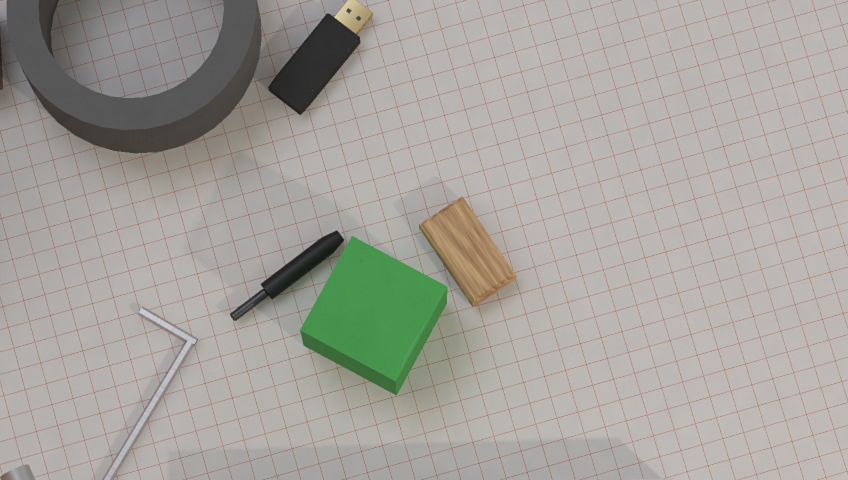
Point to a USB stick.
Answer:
[320,56]

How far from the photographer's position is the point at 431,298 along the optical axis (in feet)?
4.57

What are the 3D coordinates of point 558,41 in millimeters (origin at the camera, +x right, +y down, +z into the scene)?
(57, -84, 1455)

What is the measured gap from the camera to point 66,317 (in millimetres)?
1435

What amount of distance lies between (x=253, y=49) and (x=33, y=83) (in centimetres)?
9.2

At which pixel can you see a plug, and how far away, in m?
(292, 271), 1.430 m

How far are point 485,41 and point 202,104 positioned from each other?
0.13 metres

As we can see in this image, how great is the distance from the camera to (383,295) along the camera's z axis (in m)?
1.39

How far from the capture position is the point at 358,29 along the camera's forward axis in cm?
144.9

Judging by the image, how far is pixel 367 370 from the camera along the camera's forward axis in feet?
4.59

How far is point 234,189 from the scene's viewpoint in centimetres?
144.4

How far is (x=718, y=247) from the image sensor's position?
144.0cm

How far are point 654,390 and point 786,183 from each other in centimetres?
10.4

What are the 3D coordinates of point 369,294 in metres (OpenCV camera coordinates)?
(-0.022, 0.022, 1.392)

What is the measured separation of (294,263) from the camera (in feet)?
4.69

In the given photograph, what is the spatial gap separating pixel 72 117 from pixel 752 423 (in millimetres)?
308
